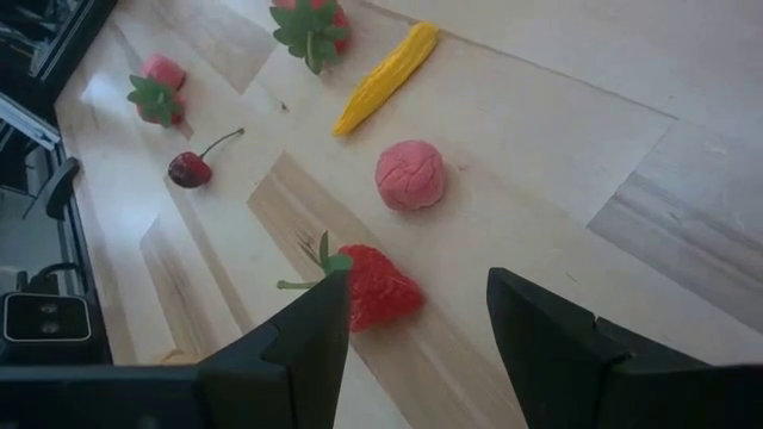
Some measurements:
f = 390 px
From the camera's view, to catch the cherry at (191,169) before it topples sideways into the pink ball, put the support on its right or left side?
right
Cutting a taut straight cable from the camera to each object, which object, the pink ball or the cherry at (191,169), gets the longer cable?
the cherry
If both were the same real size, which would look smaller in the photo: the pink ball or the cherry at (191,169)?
the cherry
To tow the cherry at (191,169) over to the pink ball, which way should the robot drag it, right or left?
right
